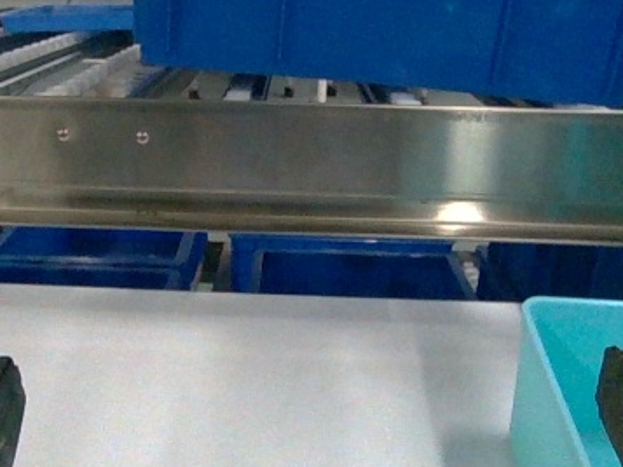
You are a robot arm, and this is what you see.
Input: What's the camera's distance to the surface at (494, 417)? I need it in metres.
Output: About 0.494 m.
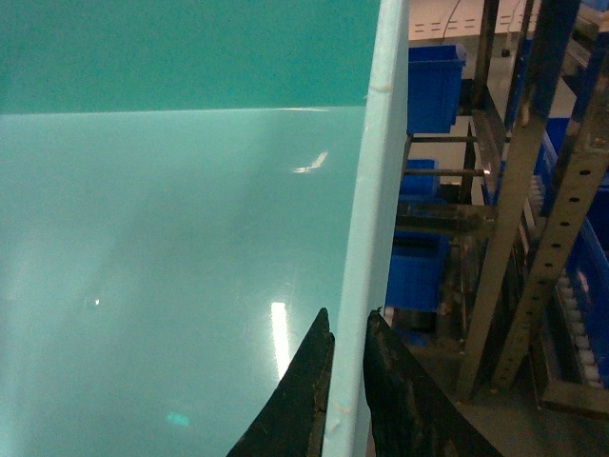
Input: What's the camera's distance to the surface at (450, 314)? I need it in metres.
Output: About 1.024 m.
